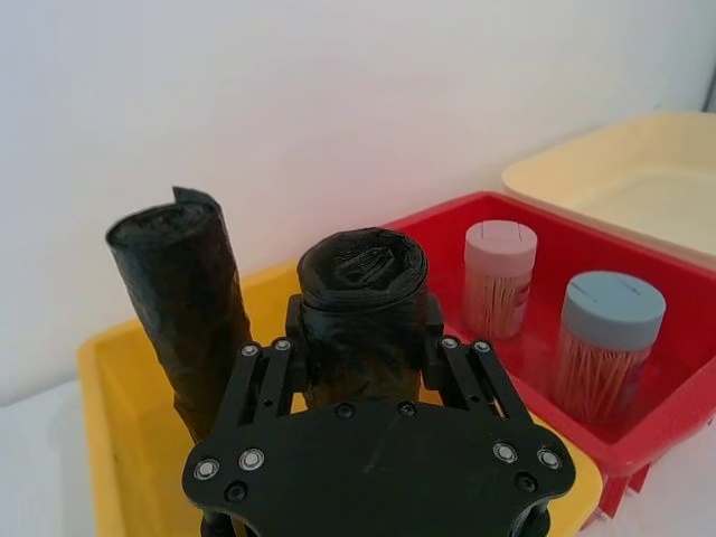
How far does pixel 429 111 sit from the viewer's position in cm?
43.5

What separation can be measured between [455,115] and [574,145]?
150 mm

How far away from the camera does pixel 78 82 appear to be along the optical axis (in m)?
0.279

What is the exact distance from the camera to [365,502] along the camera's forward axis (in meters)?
0.091

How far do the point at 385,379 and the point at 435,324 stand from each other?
27mm

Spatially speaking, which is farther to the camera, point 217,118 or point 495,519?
point 217,118

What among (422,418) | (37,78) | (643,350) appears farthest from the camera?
(37,78)

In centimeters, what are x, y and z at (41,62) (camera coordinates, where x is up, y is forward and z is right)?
(12.8, 26.5, -19.2)

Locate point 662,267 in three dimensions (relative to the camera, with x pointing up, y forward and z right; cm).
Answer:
(0.4, 29.5, 20.5)

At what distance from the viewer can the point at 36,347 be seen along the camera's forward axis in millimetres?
333

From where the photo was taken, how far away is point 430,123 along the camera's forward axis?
0.441 m

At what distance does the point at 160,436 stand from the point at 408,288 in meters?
0.233

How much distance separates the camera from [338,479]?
0.315 ft

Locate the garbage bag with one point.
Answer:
(361, 269)

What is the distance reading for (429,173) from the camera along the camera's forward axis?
46.8 centimetres

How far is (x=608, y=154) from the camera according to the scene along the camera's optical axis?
53.5cm

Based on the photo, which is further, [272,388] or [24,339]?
[24,339]

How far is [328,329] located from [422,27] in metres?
0.349
